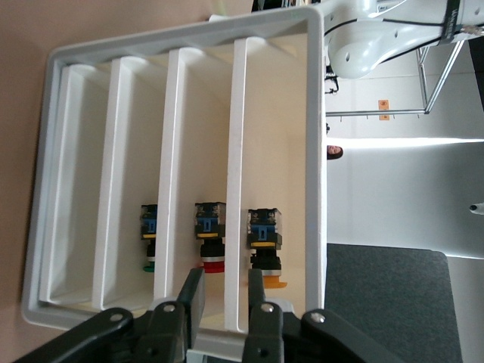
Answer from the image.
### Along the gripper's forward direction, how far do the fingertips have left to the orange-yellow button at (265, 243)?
11.9cm

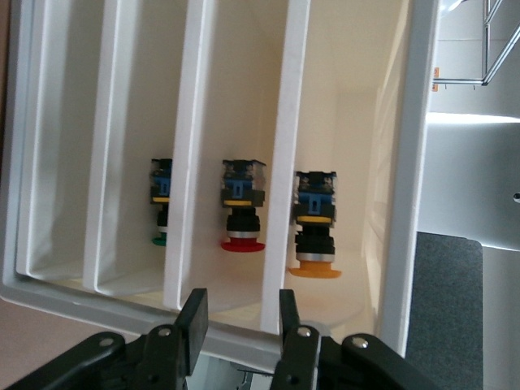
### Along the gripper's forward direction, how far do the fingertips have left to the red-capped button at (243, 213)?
10.4cm

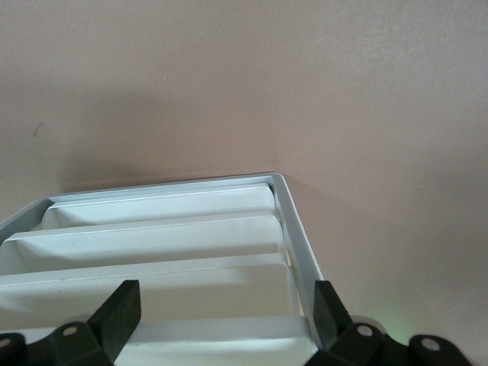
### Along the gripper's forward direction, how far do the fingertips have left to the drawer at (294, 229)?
5.5cm

